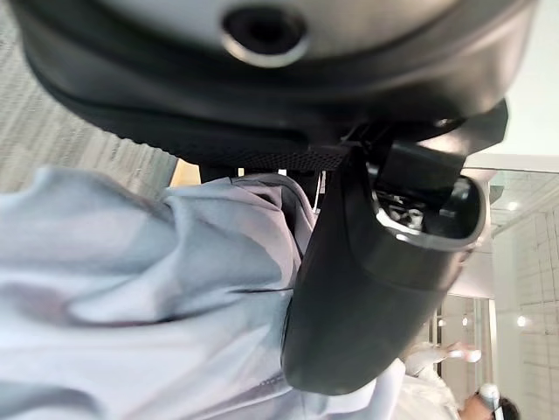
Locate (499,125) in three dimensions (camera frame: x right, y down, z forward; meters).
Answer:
(0.052, -0.024, 0.066)

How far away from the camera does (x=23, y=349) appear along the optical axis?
83mm

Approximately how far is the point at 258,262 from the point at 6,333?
0.264 feet

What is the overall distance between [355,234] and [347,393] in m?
0.07

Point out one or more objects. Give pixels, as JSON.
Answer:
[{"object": "grey cloth", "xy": [131, 297]}]

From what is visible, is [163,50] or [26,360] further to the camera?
[26,360]

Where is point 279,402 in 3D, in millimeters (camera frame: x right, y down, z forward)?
(-5, 72, 105)

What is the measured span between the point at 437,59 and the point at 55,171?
0.375 ft

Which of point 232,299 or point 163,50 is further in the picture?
point 232,299

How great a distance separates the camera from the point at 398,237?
0.06m

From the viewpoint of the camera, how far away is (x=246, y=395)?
0.10m

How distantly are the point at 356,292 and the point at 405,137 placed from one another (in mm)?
42

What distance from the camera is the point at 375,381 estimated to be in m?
0.12

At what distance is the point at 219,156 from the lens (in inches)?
3.22

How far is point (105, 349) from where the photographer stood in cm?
8.6

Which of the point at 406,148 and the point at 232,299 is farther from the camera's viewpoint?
the point at 232,299

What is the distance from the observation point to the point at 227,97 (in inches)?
2.11

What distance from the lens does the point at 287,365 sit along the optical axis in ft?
0.32
